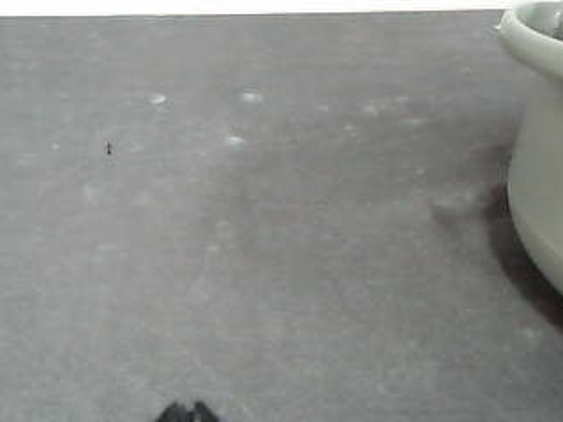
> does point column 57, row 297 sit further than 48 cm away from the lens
no
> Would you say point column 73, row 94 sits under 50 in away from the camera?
yes
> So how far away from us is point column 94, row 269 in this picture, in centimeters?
36.3 cm, roughly.
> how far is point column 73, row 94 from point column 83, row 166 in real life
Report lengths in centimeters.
approx 11.3 cm
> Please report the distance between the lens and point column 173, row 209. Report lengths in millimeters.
About 416 mm.
